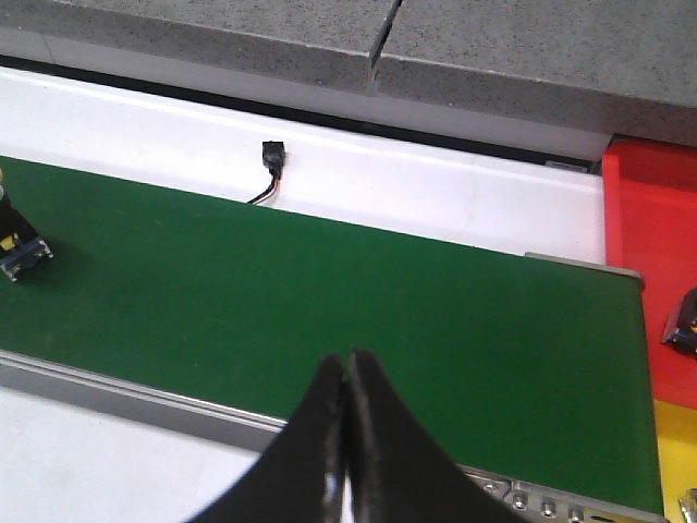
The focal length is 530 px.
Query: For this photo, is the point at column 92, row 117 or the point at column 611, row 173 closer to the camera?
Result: The point at column 611, row 173
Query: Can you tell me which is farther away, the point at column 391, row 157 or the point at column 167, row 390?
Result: The point at column 391, row 157
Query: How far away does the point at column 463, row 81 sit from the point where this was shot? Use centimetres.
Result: Approximately 46.2cm
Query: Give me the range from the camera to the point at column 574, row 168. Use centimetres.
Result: Approximately 51.9cm
